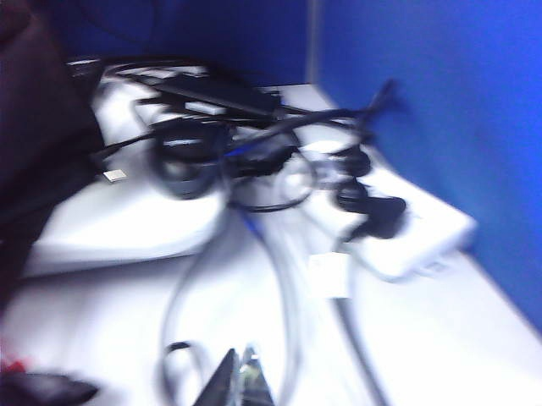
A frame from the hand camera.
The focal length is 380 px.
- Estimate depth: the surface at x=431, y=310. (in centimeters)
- 26.6 centimeters.
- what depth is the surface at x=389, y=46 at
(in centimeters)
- Around 40.1 centimeters.
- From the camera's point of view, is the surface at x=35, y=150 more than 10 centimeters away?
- Yes
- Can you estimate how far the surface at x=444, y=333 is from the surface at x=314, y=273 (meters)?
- Looks like 0.096 meters.
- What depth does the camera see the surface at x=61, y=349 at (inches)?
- The surface at x=61, y=349 sits about 9.5 inches away.
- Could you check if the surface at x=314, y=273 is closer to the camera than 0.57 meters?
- Yes
